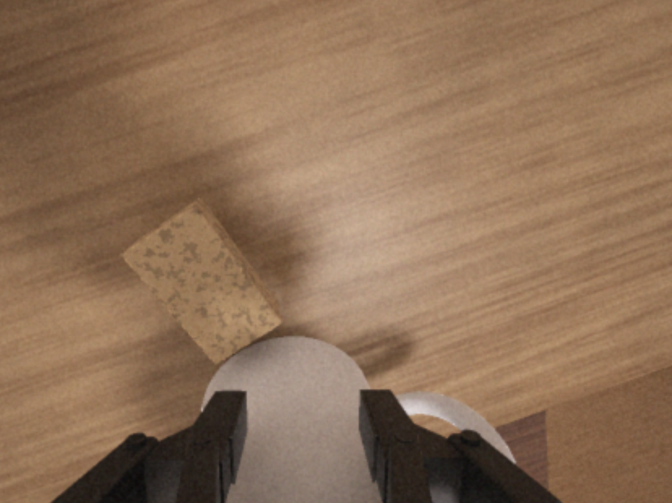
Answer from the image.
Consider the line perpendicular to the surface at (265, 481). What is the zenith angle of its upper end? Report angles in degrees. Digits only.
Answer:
90
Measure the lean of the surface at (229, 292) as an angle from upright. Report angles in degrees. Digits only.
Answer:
90
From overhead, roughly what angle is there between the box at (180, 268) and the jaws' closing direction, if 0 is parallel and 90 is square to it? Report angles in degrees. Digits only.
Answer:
59
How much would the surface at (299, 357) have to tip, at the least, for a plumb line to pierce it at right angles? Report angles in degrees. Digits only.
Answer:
90
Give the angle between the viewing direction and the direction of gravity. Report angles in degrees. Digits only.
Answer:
20
